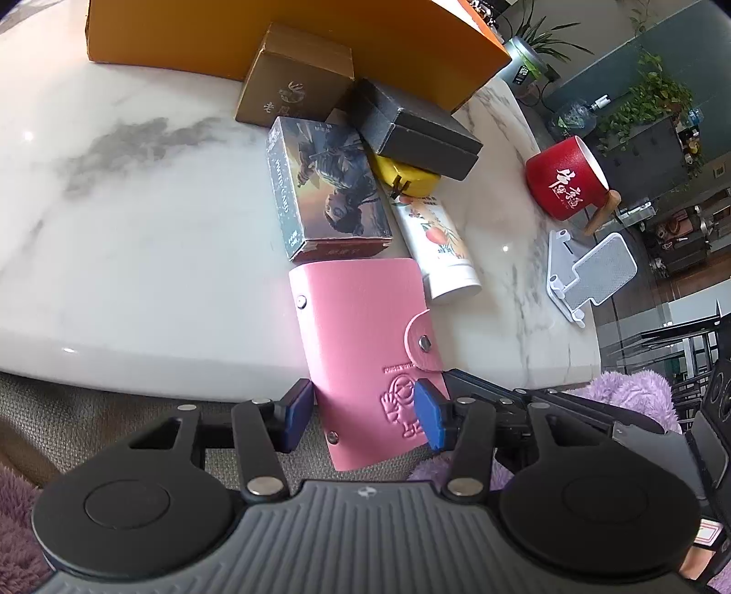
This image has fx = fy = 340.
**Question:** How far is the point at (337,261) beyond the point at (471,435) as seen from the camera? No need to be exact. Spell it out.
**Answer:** four inches

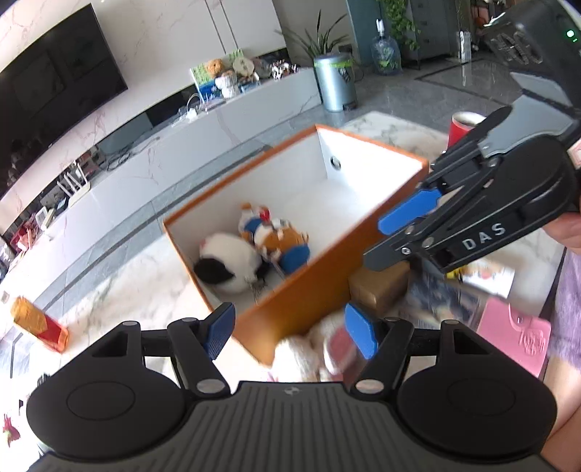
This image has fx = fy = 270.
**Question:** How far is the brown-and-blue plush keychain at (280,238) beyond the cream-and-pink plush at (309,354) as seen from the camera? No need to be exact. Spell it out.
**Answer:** five inches

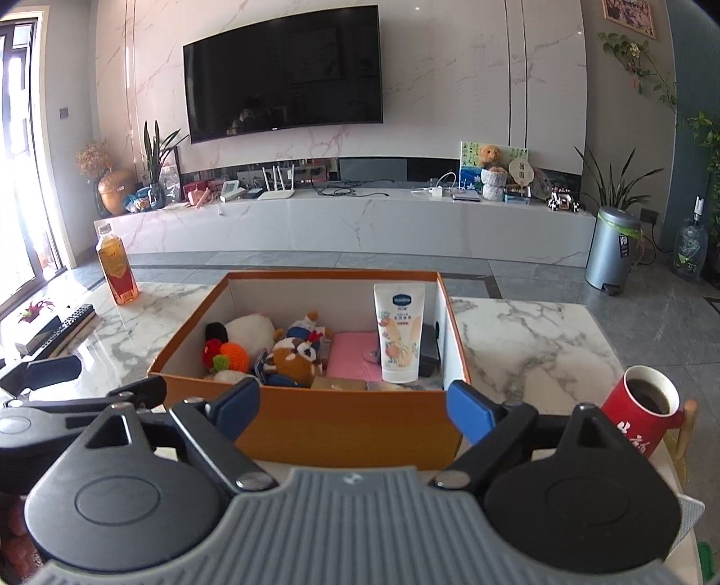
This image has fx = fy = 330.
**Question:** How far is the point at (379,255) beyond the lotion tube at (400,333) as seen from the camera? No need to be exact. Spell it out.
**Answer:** fifty-five inches

